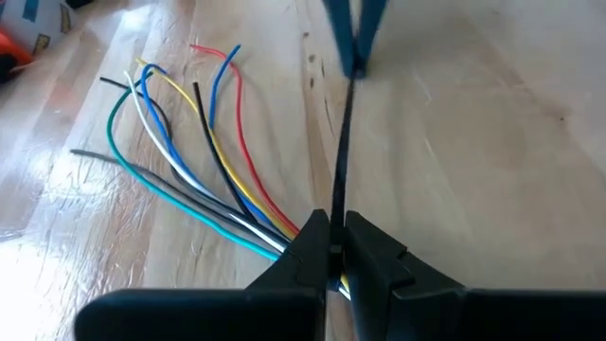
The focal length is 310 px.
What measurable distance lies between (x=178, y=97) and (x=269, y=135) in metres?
0.09

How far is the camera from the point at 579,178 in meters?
0.10

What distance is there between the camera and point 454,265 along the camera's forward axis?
0.328 feet

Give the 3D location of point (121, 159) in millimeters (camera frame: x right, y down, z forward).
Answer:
(-109, -8, 181)

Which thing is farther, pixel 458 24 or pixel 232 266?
pixel 458 24

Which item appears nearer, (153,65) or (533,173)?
(533,173)

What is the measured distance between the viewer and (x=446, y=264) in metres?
0.10

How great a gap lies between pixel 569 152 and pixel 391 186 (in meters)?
0.06

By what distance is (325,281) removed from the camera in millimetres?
60

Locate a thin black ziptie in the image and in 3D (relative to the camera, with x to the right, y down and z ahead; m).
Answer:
(342,142), at (0.017, -0.014, 0.141)

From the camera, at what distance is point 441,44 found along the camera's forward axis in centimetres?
15.8

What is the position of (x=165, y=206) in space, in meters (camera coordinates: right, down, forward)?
(-0.069, 0.017, 0.151)

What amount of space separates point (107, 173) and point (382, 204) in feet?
0.52

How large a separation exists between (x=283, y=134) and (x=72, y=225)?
0.12 meters

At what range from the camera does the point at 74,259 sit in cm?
15.0

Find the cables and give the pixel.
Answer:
(178, 164)

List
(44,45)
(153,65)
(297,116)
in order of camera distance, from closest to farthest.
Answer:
(297,116) < (153,65) < (44,45)

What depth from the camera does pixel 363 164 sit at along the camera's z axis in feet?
0.43

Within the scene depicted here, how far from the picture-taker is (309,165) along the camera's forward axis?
140 millimetres
